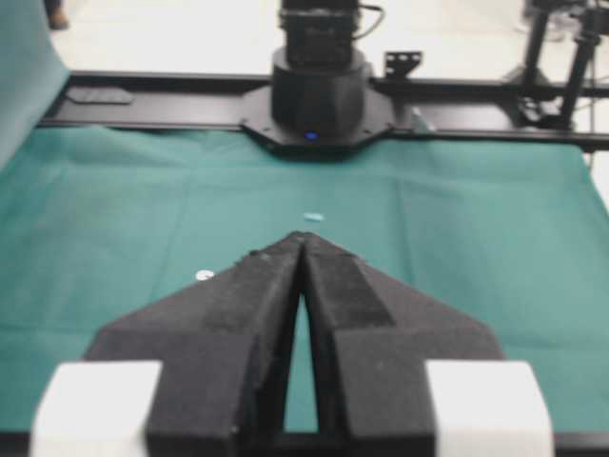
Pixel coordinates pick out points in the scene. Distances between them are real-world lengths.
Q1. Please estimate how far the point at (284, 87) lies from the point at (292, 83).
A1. 1.4cm.

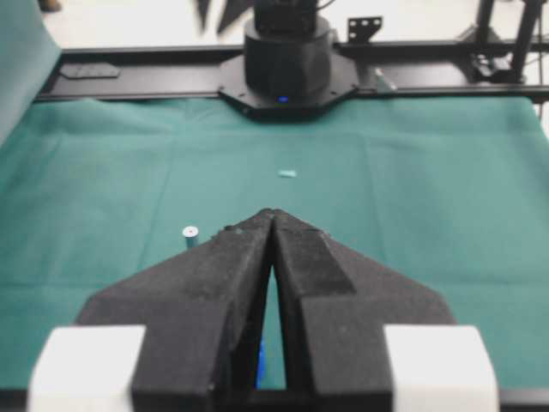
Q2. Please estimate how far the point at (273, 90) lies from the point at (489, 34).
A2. 39.7cm.

